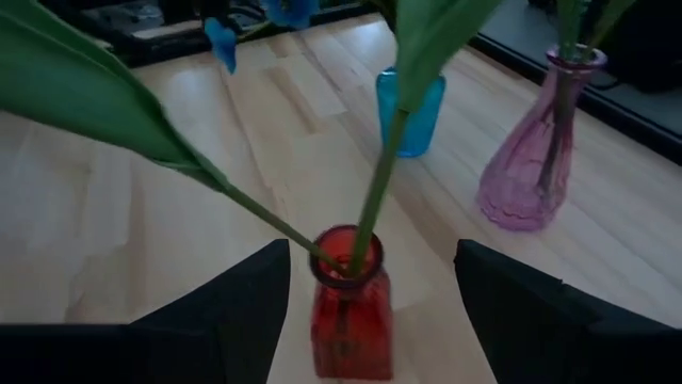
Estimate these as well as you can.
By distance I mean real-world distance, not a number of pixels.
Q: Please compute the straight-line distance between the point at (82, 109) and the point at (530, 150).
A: approx 27.7 cm
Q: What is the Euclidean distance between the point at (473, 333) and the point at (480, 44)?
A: Straight line: 46.0 cm.
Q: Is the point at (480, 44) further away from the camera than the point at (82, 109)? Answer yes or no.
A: Yes.
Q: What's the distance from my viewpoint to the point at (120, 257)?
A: Roughly 30.7 cm from the viewpoint.
